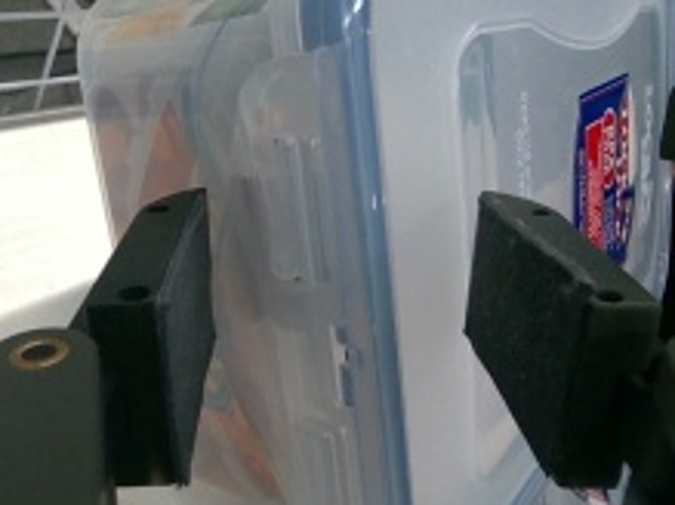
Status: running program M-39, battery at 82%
Q1. Which one is less deep in the scene, the point at <556, 364> or the point at <599, 13>?
A1. The point at <556, 364> is nearer.

Q2. Where along the depth axis is the point at <282, 257>, counting from the camera? A rough figure will do.
A2. About 119 mm.

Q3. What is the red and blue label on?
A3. the lid of the clear container

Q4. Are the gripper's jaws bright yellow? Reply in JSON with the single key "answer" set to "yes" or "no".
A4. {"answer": "no"}

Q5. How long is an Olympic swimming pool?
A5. 50 metres

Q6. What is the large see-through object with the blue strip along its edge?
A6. a plastic storage container

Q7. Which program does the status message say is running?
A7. M-39

Q8. Work out how far the container at <448, 201> is from the camera's viewpoint. A rough figure will do.
A8. The container at <448, 201> sits about 138 mm away.

